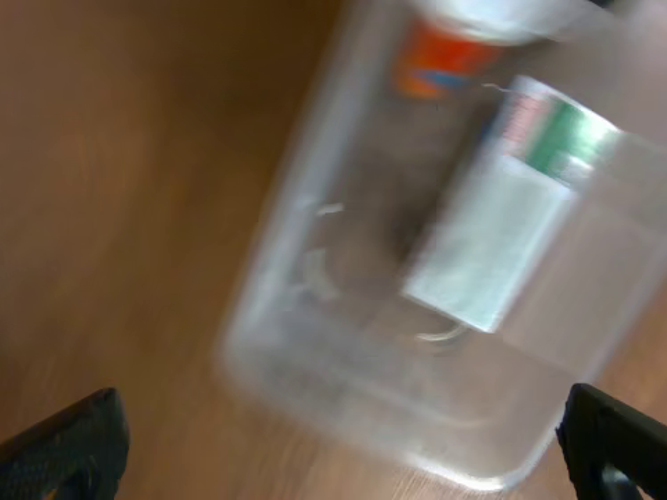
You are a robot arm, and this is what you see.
Question: For this image, determine the depth of point column 332, row 165. (Unit: mm) A rough figure will do. Number only.
Answer: 259

Question: Report the depth value at point column 580, row 90. (Unit: mm) A rough figure will do. Number only.
Answer: 238

Question: How far does point column 74, row 202 lie from the point of view of this shot? (Unit: mm) A rough figure will do. Number only.
Answer: 278

Question: depth from camera for point column 346, row 439
(Unit: mm) A rough figure will do. Number only.
Answer: 293

Question: Depth of point column 582, row 338 from the viewer? (Unit: mm) A rough figure will do. Number only.
Answer: 265

Question: What's the z-distance of point column 418, row 193 from the camera? (Unit: mm) A rough figure will do. Number only.
Answer: 257

Question: Checking: how far is point column 395, row 468 from my camera right now? (Unit: mm) A rough figure will do. Number only.
Answer: 294

